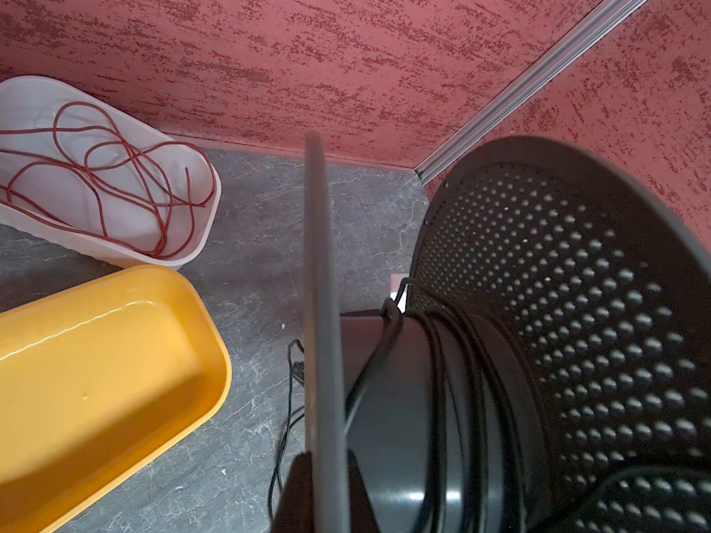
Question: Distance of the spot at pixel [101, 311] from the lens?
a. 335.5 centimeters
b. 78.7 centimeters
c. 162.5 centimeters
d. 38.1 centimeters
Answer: d

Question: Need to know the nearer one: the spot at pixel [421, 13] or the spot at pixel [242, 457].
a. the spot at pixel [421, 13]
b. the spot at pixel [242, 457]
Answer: b

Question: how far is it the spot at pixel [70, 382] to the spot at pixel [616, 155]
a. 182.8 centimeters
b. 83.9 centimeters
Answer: b

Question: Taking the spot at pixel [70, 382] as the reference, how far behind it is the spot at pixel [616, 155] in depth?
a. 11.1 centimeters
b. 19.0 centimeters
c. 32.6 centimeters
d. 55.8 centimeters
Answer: c

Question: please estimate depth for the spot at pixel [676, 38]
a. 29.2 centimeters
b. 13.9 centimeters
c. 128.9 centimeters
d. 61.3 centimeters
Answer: d

